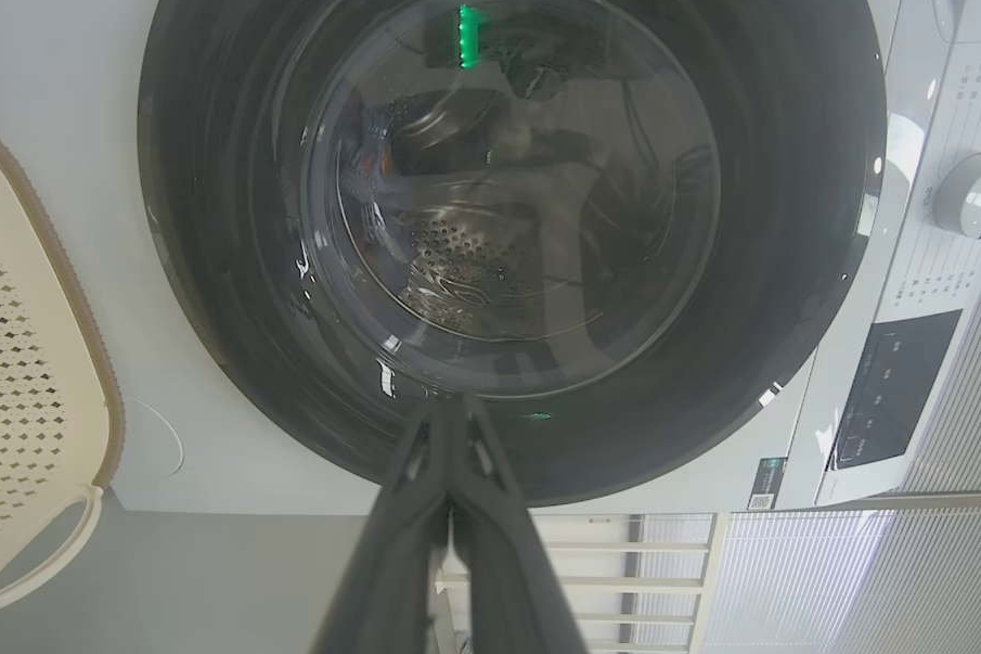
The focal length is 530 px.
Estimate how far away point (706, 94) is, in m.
0.331
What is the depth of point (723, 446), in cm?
44.5
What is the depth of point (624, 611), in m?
1.560
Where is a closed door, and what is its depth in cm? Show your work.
Location: (226, 259)
Endpoints: (150, 221), (855, 221)
Span in the image = 855 − 150 = 705 px
Physical span ≈ 45.3 cm
Distance from the camera = focal length × physical span / span in the image = 530 × 45.3 / 705 = 34.1 cm
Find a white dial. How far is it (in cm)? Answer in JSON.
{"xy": [978, 196], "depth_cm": 32.8}
